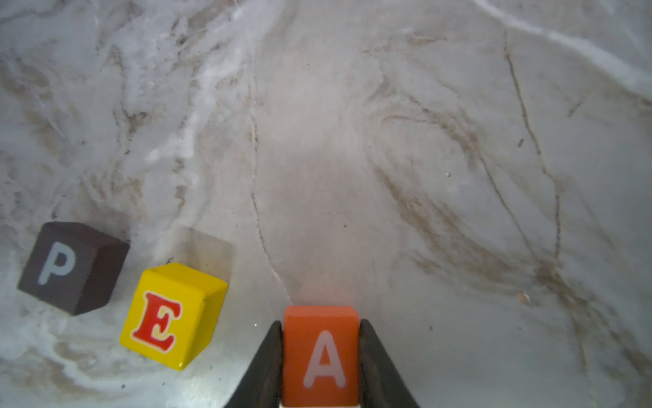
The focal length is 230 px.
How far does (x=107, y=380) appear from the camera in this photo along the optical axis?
10.6 cm

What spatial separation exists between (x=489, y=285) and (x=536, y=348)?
30 mm

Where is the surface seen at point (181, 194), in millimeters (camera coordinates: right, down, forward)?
(-69, -4, 112)

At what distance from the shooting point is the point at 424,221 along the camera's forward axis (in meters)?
0.104

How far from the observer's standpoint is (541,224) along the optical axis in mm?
101

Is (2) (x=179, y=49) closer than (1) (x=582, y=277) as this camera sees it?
No

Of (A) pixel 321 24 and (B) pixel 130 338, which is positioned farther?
(A) pixel 321 24

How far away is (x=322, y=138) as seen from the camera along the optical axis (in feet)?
0.362

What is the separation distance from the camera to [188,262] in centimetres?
10.9

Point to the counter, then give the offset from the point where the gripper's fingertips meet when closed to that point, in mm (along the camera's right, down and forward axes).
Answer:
[405, 141], offset (39, -77, 13)

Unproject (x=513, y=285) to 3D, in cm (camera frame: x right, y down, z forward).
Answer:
(8.4, 3.4, 9.9)

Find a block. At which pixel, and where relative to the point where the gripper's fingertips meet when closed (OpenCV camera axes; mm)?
(320, 357), offset (-1, 3, -10)

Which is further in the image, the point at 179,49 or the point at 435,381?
the point at 179,49

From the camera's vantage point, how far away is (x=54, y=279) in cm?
9.6

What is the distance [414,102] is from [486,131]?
0.035 meters

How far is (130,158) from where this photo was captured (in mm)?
115

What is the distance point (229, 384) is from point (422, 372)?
0.281 feet

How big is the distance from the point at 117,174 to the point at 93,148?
20 mm

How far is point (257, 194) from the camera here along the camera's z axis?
0.360ft
